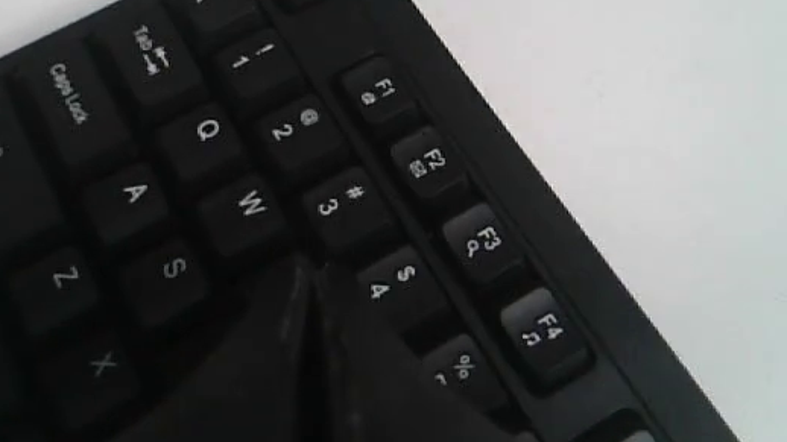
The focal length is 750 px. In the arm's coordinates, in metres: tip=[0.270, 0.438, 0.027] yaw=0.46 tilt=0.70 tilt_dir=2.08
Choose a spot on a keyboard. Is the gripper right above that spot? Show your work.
Keyboard: pixel (43, 233)
Where the gripper would land: (310, 377)
Error right in the picture ≈ -0.054 m
Error up in the picture ≈ 0.026 m
Picture right, in the arm's axes = (cos(yaw), sin(yaw)) = (cos(0.46), sin(0.46)) = (0.896, 0.444)
Picture up, in the arm's axes = (-sin(yaw), cos(yaw)) = (-0.444, 0.896)
Move = error right × picture right + error up × picture up = -0.054 × (0.896, 0.444) + 0.026 × (-0.444, 0.896) = (-0.060, -0.001) m
Goal = tip + move = (0.270, 0.438) + (-0.060, -0.001) = (0.210, 0.437) m
Distance to move = √((-0.060)² + (-0.001)²) = 0.060 m
Lined up (within 0.02 m)? 0.060 ≥ 0.02, so no
